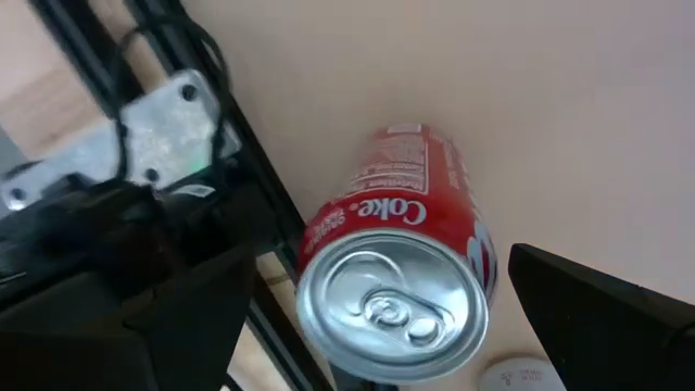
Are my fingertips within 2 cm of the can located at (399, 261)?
yes
